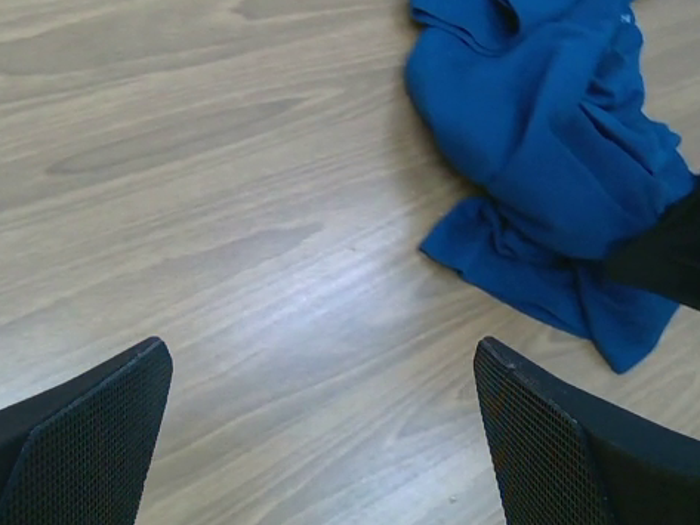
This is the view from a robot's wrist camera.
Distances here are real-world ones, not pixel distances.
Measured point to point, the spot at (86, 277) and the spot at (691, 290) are three hundred eight millimetres apart.
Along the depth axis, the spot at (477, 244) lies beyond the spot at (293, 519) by seventy-seven millimetres.
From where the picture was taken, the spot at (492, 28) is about four hundred twenty-four millimetres away.
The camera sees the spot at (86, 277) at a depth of two hundred ninety-five millimetres.
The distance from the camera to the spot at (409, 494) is three hundred nineteen millimetres.
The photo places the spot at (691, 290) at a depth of two hundred ninety-three millimetres.
